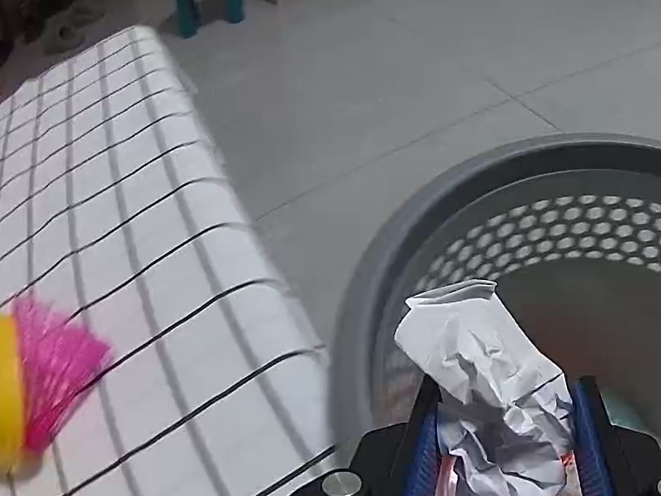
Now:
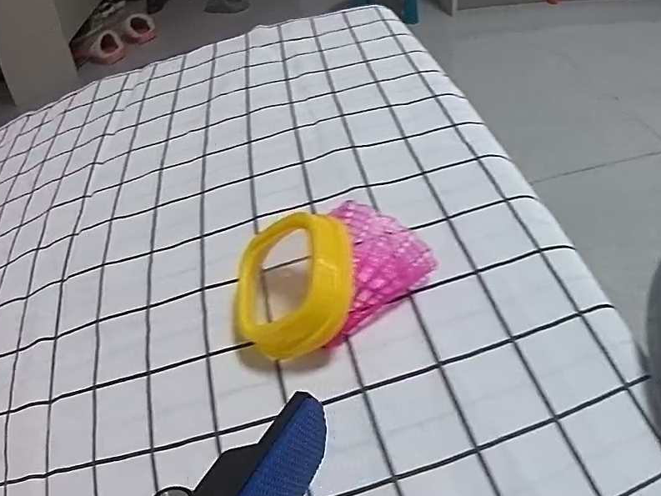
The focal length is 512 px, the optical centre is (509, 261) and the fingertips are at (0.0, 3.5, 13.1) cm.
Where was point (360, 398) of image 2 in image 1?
out of view
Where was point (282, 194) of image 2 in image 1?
[11, 279]
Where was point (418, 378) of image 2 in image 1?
[107, 477]
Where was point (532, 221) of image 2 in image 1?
[221, 257]
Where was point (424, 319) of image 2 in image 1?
[110, 405]
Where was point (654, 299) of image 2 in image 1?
[342, 329]
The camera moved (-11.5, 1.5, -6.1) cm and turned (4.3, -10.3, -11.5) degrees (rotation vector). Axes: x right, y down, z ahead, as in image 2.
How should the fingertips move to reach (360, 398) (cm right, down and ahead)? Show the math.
Match in image 1: out of view, so can't triangulate
Depth by eye ≈ 22.8 cm
Right of the camera ≈ -7.0 cm
Down from the camera ≈ 6.5 cm
Offset = (right, down, depth) − fingertips = (-7.0, 6.5, 22.8) − (0.0, 3.5, 13.1) = (-7.0, 3.0, 9.7) cm
Is that point where the fingertips would close? no
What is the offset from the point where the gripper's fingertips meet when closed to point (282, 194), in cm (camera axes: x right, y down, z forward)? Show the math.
Match in image 1: (11, 279)
Lens distortion: too large to triangulate
Depth by eye ≈ 31.7 cm
Right of the camera ≈ -15.2 cm
Down from the camera ≈ -4.5 cm
Offset = (right, down, depth) − fingertips = (-15.2, -4.5, 31.7) − (0.0, 3.5, 13.1) = (-15.2, -8.0, 18.6) cm
Is that point where the fingertips would close? no
